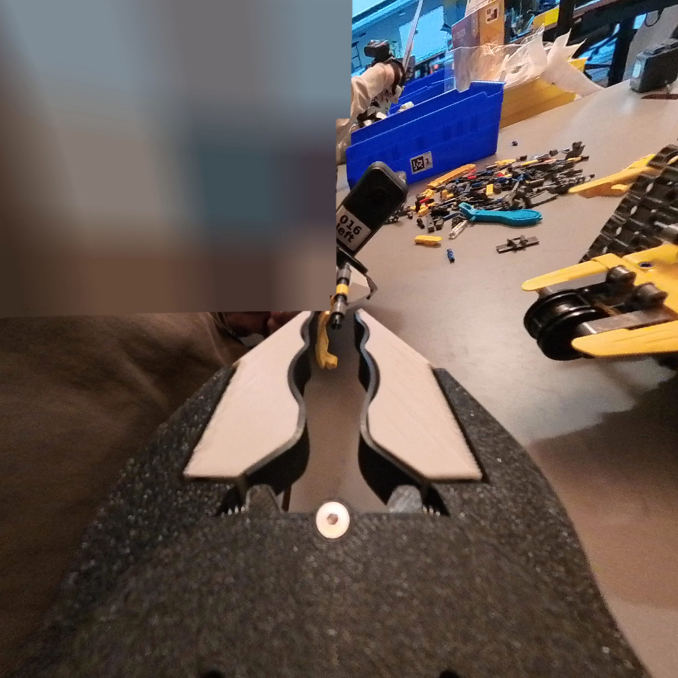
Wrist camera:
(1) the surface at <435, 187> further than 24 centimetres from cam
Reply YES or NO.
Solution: YES
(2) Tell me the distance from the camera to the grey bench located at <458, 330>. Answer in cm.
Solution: ~24.8 centimetres
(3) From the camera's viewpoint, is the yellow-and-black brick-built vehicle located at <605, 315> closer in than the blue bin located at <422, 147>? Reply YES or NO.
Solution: YES
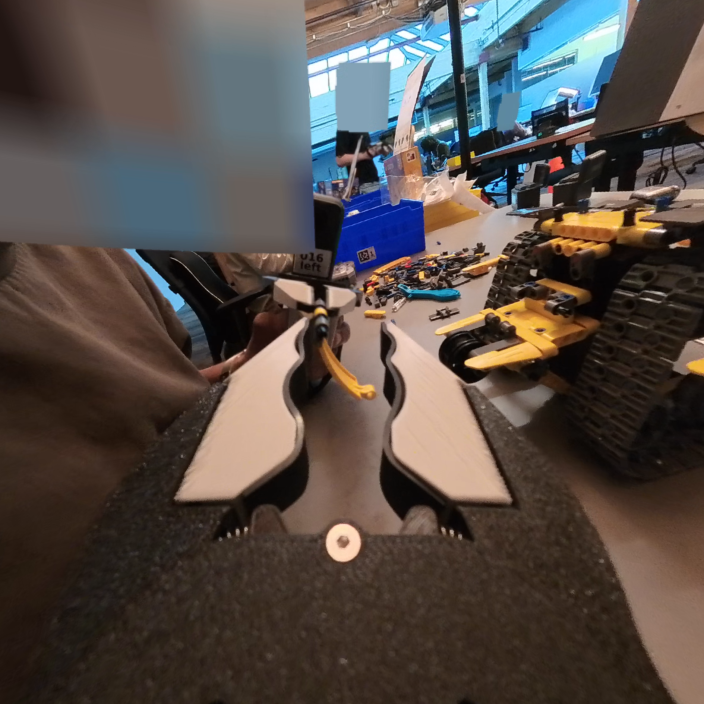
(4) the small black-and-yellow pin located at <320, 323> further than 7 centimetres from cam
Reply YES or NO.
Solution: YES
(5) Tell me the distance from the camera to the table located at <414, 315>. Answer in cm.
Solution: ~42.1 centimetres
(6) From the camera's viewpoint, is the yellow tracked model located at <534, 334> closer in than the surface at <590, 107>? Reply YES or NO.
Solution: YES
